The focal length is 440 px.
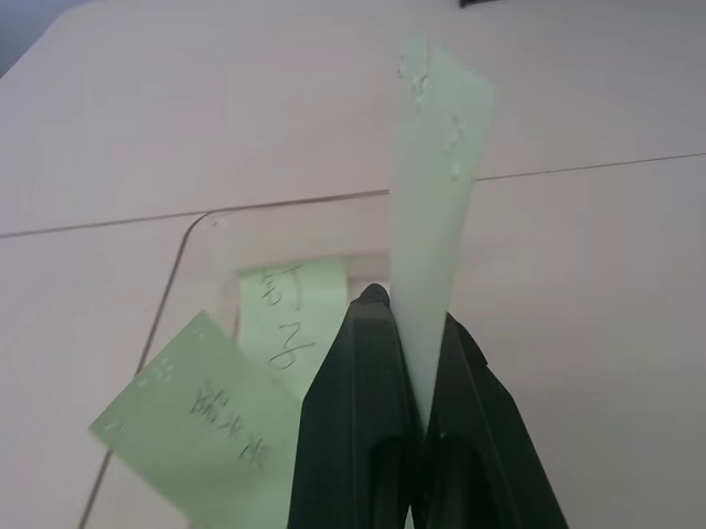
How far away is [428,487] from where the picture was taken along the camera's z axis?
0.06 meters

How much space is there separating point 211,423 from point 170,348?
0.03 meters

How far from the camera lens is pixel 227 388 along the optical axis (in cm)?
14.4

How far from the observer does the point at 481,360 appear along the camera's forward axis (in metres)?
0.07

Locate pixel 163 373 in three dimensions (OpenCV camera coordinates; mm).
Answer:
(-58, 32, 132)

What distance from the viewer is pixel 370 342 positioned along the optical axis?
2.78 inches

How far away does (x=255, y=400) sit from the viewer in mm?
149

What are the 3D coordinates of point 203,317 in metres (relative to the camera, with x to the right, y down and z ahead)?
(-0.050, 0.017, 0.145)

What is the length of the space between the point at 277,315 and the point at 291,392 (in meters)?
0.04

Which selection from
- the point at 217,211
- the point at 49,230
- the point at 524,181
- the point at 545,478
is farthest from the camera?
the point at 49,230

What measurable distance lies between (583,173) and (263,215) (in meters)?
0.17

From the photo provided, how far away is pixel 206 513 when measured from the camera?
13.0 centimetres

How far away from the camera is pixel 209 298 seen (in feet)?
0.70

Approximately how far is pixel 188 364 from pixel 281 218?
0.12 m

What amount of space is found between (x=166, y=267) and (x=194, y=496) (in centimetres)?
14.1

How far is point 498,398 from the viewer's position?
6.5 centimetres

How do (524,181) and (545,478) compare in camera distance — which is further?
(524,181)

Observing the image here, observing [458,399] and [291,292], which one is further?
[291,292]

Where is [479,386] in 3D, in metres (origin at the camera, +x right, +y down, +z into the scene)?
(0.019, 0.018, 0.066)

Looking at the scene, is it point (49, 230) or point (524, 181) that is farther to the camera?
point (49, 230)

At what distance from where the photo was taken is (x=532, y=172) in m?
0.23

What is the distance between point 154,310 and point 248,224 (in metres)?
0.07

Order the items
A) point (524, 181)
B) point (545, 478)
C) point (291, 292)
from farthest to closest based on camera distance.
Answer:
point (524, 181), point (291, 292), point (545, 478)
